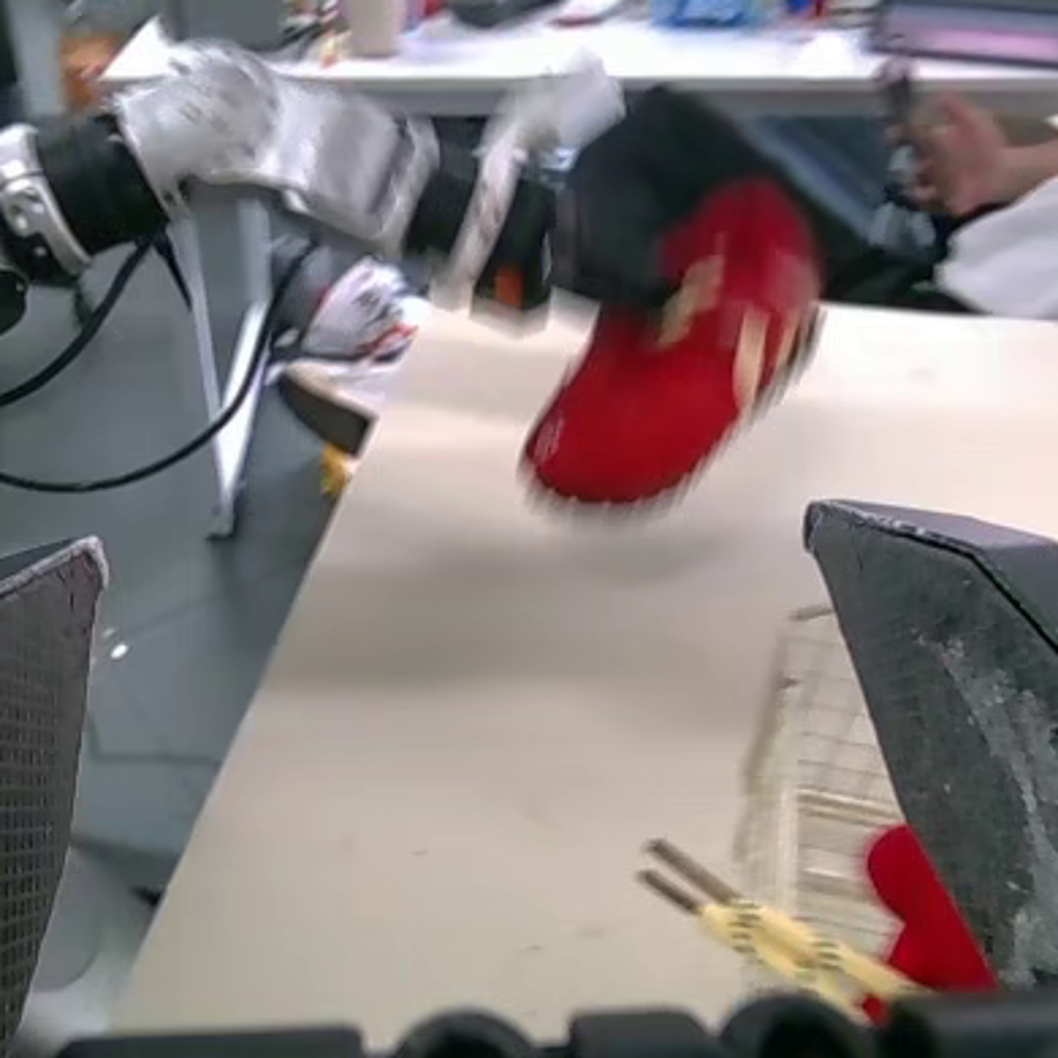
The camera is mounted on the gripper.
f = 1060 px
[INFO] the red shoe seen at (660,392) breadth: 6.3 cm
